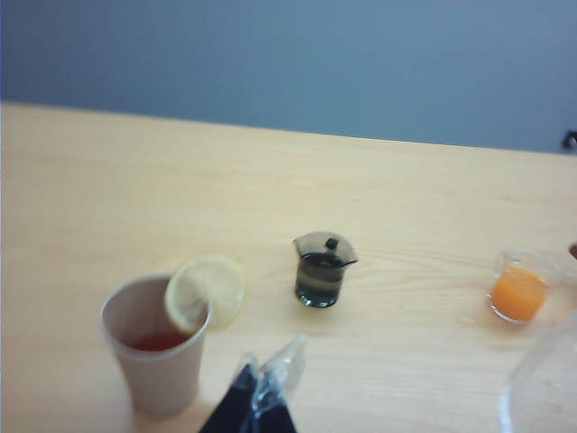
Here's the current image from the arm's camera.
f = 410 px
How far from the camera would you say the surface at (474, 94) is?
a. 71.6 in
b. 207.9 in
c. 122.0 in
a.
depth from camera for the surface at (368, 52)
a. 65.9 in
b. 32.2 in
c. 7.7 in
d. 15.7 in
a.
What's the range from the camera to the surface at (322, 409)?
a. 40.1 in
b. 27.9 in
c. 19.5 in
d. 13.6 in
d.
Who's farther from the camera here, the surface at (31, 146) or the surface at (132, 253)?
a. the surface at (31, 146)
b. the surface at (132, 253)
a.
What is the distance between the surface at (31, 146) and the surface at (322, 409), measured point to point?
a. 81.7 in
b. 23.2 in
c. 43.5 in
b.
